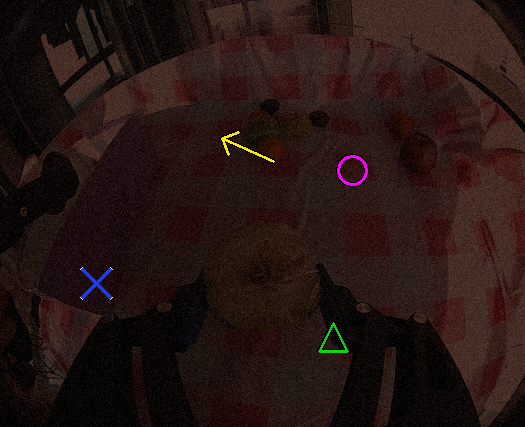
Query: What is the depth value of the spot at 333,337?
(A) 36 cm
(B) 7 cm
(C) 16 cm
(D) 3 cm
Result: B
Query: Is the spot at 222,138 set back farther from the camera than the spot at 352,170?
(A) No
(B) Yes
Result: B
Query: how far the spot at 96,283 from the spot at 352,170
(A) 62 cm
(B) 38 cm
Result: B
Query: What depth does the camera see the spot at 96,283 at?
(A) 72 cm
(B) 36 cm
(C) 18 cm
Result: C
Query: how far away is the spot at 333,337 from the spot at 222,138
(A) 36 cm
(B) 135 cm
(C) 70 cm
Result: A
